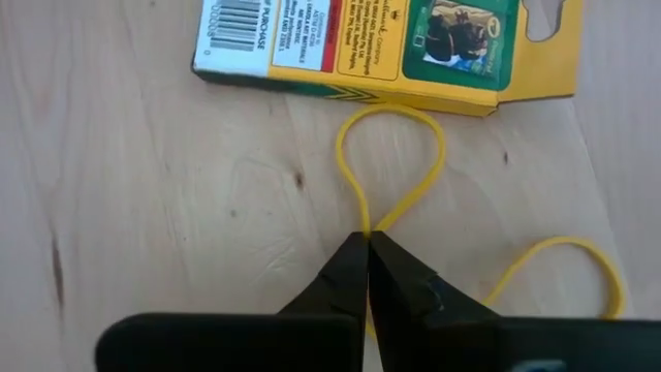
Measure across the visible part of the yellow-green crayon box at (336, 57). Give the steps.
True size: about 10.8 cm
Edges: (193, 57), (578, 57)
Apparent size = 578 - 193 = 385 px
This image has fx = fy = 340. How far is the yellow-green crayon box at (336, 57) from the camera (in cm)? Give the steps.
Depth = focal length * true size / apparent size = 340 * 10.8 / 385 = 9.5 cm
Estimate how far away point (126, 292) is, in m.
0.11
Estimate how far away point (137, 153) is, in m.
0.11
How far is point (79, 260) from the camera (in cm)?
10.8
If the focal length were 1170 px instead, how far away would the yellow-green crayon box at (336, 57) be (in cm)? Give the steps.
Depth = focal length * true size / apparent size = 1170 * 10.8 / 385 = 32.8 cm
